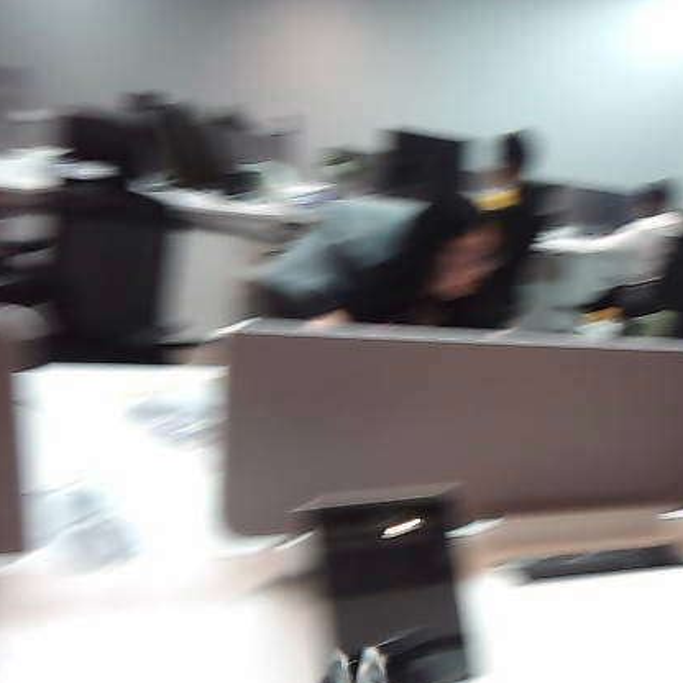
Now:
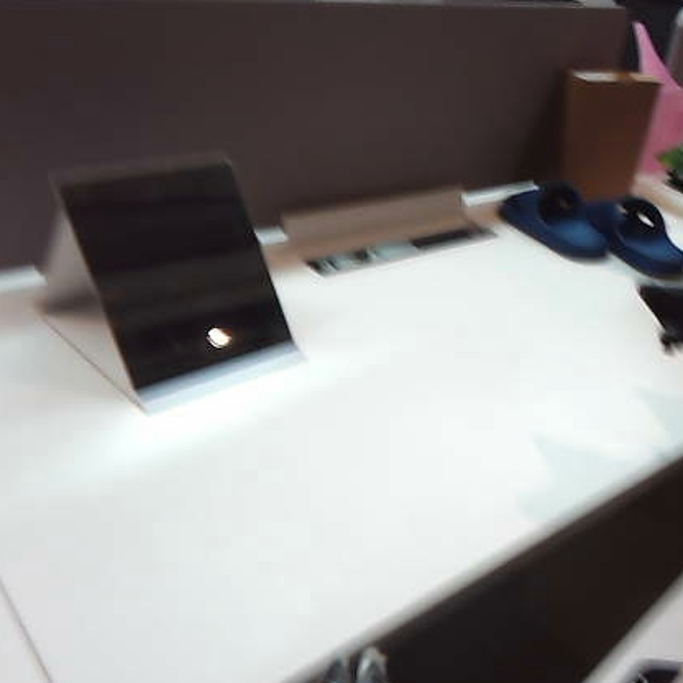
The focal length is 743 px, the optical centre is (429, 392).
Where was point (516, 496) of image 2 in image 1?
out of view
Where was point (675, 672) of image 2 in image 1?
out of view
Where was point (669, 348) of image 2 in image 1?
out of view
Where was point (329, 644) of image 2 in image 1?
out of view
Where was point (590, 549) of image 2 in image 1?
out of view
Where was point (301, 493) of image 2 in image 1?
out of view
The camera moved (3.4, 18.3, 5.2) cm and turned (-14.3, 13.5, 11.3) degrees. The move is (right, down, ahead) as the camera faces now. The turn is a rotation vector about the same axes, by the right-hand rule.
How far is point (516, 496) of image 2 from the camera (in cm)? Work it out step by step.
Same point in image 1: out of view, so can't triangulate
Depth ≈ 70.2 cm
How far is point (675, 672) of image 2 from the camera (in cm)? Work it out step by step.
Same point in image 1: out of view, so can't triangulate
Depth ≈ 53.6 cm
